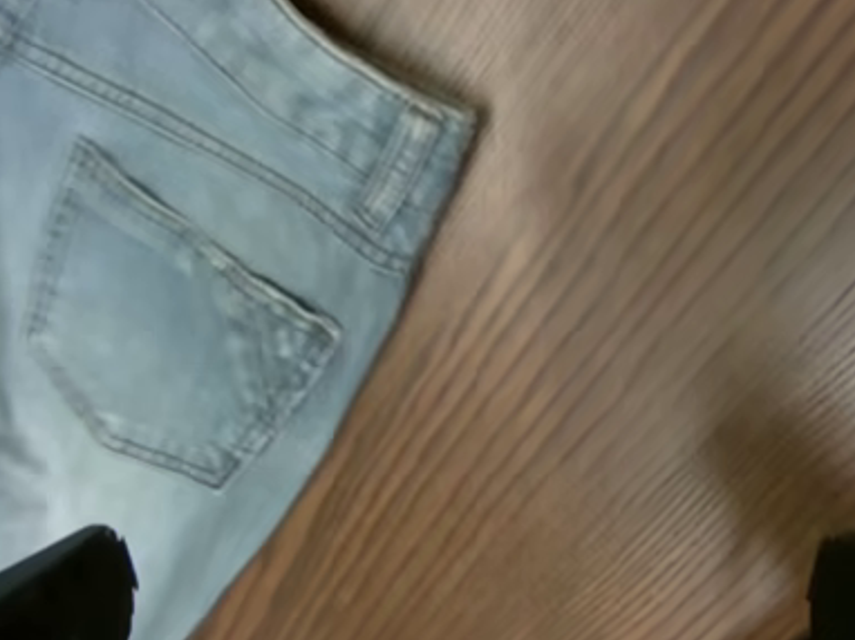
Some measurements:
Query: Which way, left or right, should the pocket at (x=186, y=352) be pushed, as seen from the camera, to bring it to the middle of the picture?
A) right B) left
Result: A
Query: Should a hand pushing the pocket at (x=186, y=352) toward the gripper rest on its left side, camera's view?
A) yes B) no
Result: A
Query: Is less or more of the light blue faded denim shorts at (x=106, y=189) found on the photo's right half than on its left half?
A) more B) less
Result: B
